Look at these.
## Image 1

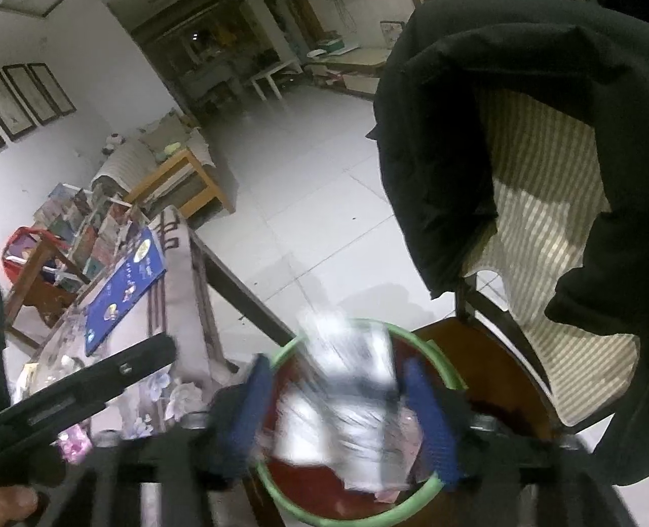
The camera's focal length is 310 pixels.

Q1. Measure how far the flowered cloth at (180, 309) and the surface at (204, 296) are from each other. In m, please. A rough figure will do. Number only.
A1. 0.07

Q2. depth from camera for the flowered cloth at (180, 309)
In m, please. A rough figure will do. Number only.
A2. 0.43

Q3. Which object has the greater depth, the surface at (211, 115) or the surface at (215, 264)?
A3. surface at (211, 115)

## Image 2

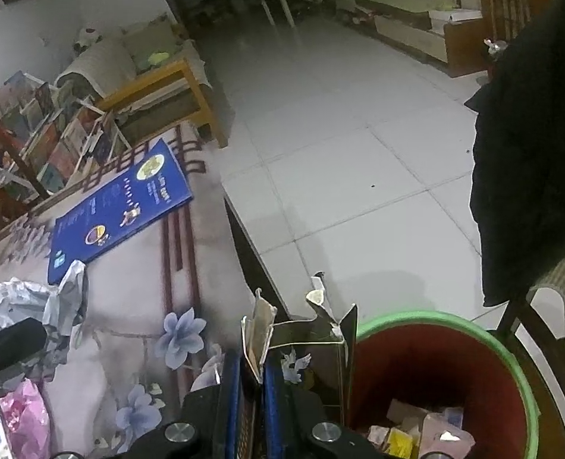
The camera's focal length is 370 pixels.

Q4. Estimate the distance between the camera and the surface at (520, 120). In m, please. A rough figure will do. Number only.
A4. 0.33

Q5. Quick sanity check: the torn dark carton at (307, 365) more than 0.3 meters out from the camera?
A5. no

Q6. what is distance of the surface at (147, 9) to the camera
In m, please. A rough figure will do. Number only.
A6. 2.94

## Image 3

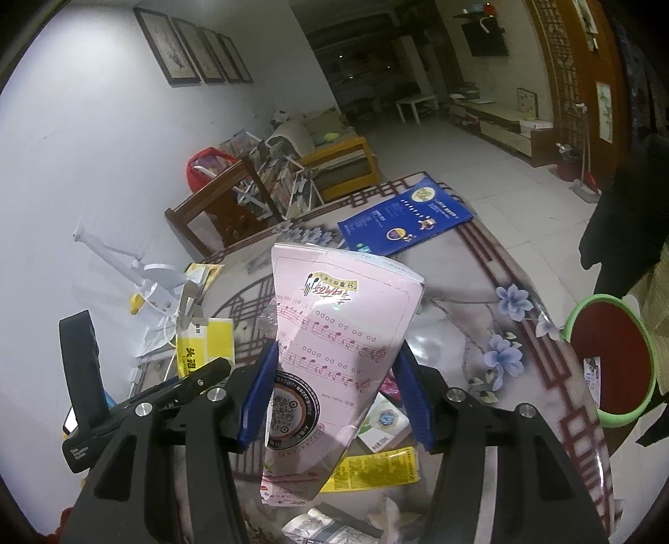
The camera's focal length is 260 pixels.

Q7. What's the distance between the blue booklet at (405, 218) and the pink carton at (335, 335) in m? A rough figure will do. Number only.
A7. 0.46

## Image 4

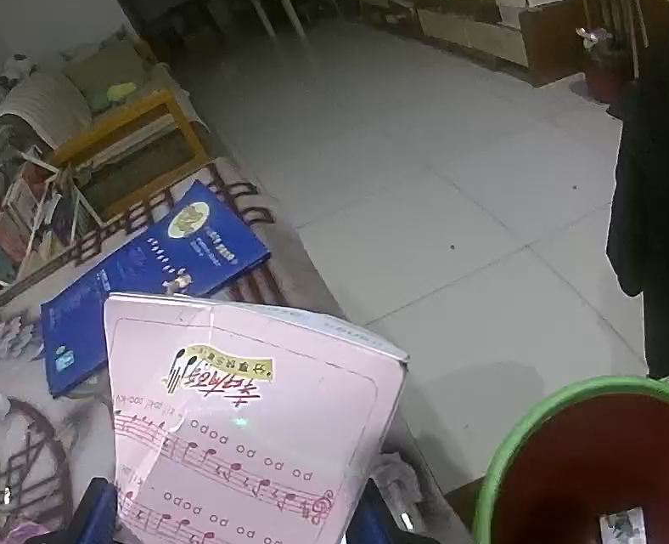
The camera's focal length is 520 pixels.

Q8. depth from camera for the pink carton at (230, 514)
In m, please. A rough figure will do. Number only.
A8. 0.10

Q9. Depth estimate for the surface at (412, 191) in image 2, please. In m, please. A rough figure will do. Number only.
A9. 1.45

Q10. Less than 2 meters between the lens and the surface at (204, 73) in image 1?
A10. no

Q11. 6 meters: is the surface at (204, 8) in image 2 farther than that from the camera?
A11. no

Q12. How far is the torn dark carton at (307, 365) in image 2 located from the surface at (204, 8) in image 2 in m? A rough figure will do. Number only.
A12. 5.81

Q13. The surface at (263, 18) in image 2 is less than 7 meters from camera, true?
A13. yes

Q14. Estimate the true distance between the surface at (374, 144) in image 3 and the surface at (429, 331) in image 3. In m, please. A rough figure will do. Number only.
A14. 3.59

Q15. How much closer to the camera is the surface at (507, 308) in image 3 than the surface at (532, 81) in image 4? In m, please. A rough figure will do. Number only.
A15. 1.92

